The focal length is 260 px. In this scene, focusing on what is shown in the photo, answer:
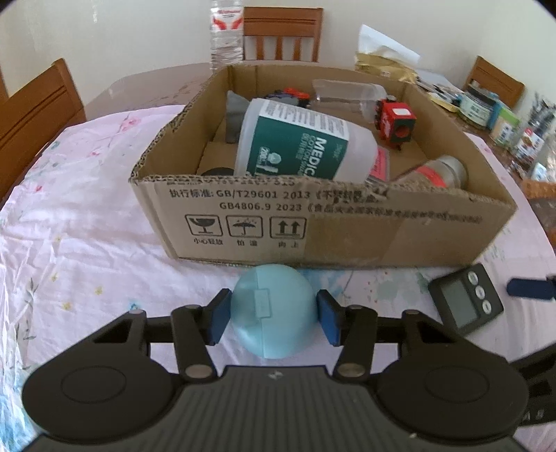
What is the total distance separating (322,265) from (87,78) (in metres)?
1.597

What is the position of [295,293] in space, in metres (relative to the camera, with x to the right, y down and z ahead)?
(0.010, 0.032, 0.135)

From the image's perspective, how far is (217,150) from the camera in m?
0.236

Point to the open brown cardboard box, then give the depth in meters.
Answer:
(243,222), 0.142 meters

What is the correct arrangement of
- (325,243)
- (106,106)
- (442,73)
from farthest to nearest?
1. (442,73)
2. (106,106)
3. (325,243)

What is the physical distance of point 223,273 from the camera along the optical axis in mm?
175

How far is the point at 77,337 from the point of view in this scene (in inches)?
5.32

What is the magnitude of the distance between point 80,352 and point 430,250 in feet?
0.643

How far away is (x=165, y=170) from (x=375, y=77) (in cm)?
28.7

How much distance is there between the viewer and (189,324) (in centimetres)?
8.5

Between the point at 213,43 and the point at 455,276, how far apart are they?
0.492m

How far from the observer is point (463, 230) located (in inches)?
5.43

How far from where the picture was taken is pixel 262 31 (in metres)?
0.883

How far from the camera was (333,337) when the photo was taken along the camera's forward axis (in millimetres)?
104

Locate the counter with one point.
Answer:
(464, 298)

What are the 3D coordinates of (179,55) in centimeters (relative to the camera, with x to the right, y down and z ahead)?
(-46.7, -86.9, 97.5)

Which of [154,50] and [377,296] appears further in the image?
[154,50]

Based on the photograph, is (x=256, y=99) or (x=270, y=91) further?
(x=270, y=91)

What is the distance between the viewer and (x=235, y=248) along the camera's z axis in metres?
0.162
